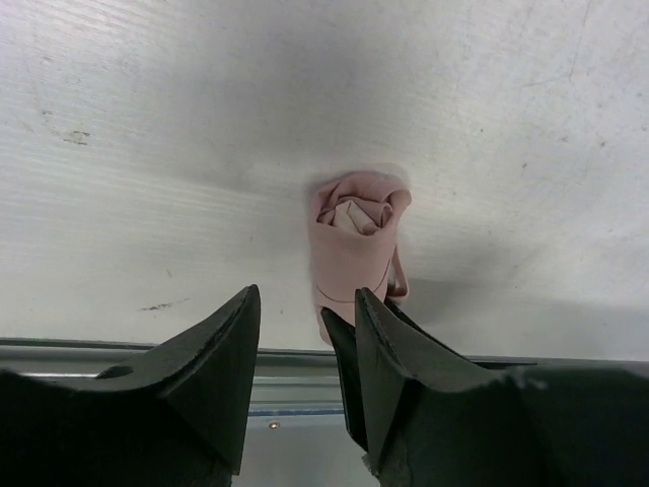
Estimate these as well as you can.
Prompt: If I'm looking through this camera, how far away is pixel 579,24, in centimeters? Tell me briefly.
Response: The camera sees pixel 579,24 at a depth of 15.1 centimeters.

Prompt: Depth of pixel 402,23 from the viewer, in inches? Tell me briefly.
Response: The camera is separated from pixel 402,23 by 5.5 inches.

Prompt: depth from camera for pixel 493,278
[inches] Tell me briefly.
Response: The distance between the lens and pixel 493,278 is 10.3 inches.

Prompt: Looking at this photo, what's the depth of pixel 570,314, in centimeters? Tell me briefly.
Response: The depth of pixel 570,314 is 31.8 centimeters.

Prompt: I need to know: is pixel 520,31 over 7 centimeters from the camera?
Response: Yes

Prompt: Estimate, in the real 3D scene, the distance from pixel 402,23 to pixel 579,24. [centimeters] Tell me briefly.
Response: Going straight from pixel 402,23 to pixel 579,24 covers 7.1 centimeters.

